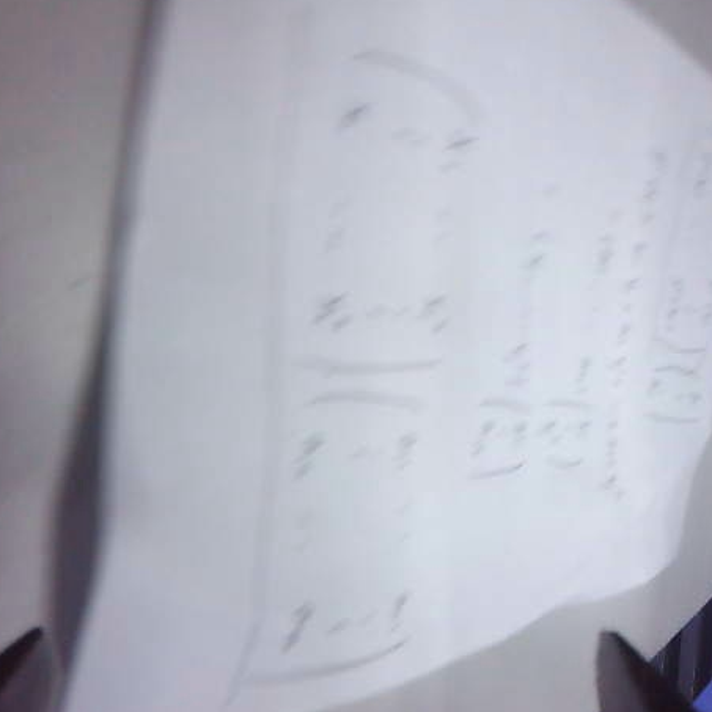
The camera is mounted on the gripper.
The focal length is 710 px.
(1) pointing line of jaws within 3 centimetres of the paper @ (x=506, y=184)
True or false?
Solution: false
(2) If I'm looking through this camera, how far away is the paper? Give it in centimetres. Round it. Don't use digits.
Solution: twenty-one centimetres
